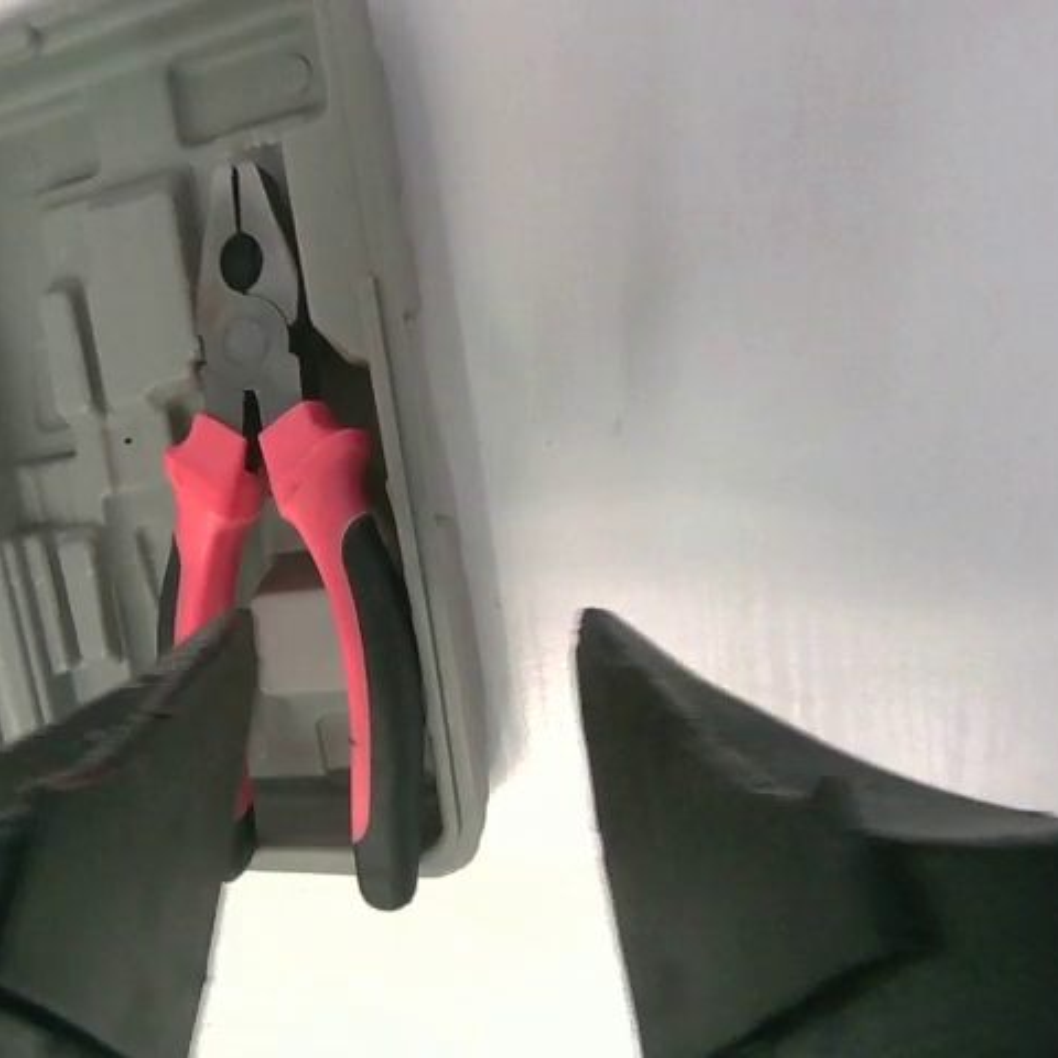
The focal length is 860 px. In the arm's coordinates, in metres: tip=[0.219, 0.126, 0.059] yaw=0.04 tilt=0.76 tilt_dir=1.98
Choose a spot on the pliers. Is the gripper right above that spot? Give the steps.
Pliers: at (265, 435)
Where the gripper would land: (489, 558)
Offset right in the image ≈ -0.048 m
Offset up in the image ≈ 0.028 m
Image right, in the arm's axes = (cos(yaw), sin(yaw)) = (cos(0.04), sin(0.04)) = (0.999, 0.040)
Image up, in the arm's axes = (-sin(yaw), cos(yaw)) = (-0.040, 0.999)
Move = offset right × image right + offset up × image up = -0.048 × (0.999, 0.040) + 0.028 × (-0.040, 0.999) = (-0.049, 0.026) m
New position = tip + move = (0.219, 0.126) + (-0.049, 0.026) = (0.170, 0.152) m
Length of the move = √((-0.049)² + 0.026²) = 0.055 m
Lined up (within 0.02 m)? 0.055 ≥ 0.02, so no
